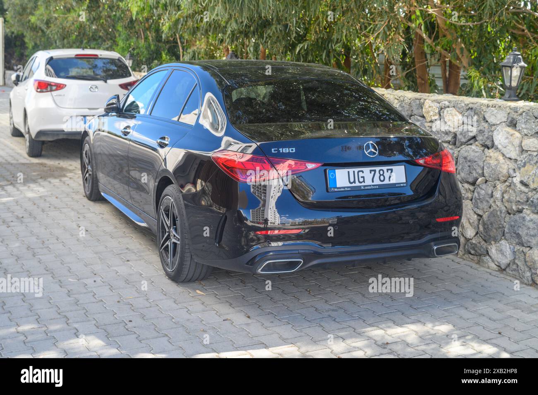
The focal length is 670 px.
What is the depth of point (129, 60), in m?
16.062
